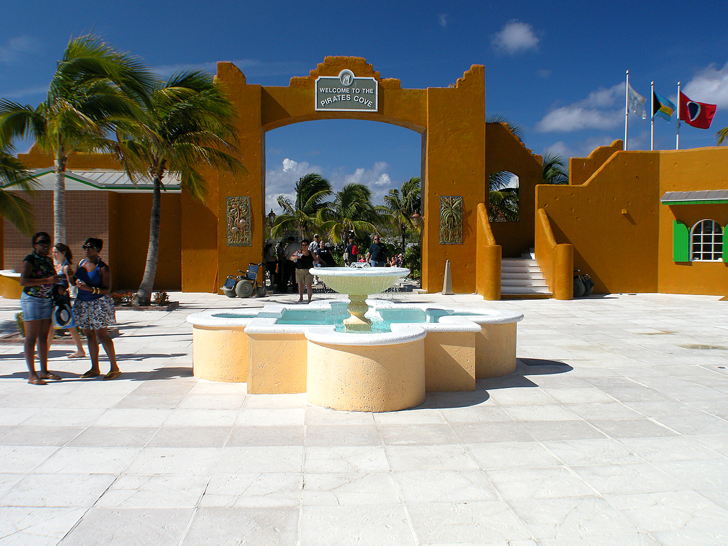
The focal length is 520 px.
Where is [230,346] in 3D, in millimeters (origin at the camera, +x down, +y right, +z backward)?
(854, -1545, -6094)

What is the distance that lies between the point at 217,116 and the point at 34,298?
28.6ft

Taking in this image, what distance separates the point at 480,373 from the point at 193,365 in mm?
3666

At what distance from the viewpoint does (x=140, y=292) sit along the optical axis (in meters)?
13.2

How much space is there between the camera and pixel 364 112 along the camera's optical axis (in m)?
16.3

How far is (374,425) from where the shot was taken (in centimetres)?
468

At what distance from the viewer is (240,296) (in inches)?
610

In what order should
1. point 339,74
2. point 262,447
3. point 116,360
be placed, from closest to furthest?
point 262,447 < point 116,360 < point 339,74

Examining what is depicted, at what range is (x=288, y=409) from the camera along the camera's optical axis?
515cm

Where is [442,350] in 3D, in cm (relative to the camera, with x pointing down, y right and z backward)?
(84, 85, -571)

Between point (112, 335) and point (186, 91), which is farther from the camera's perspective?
point (186, 91)

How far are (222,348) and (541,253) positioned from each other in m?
13.2

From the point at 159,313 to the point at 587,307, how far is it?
10690 mm

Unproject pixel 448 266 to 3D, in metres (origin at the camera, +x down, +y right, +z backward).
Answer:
(-0.20, 2.69, -16.57)

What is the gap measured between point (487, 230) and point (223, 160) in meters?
7.87

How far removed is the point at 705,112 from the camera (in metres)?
17.4

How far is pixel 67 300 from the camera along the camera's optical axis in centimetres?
638

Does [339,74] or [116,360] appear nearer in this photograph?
[116,360]

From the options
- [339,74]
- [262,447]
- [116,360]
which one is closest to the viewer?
[262,447]

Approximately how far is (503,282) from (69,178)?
1372 centimetres

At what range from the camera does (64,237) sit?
885 cm

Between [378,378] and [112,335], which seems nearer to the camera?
[378,378]

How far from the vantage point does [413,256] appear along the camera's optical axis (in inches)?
865
